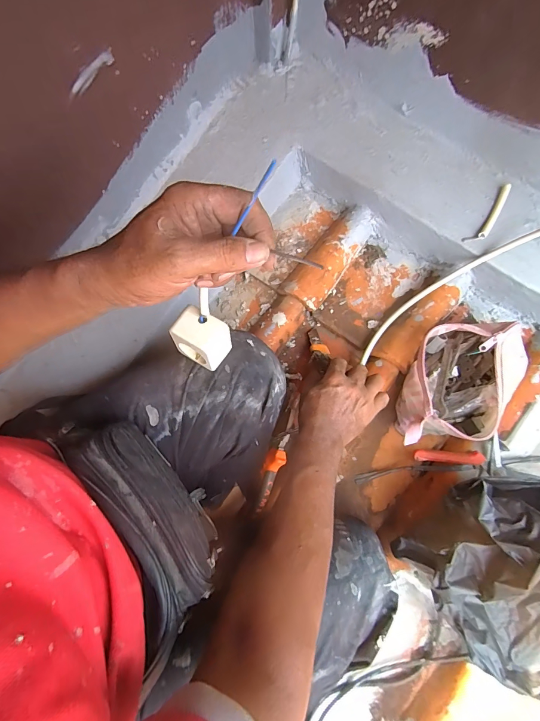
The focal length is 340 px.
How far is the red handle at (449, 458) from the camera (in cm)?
50.4
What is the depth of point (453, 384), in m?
0.45
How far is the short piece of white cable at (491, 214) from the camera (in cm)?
50.3
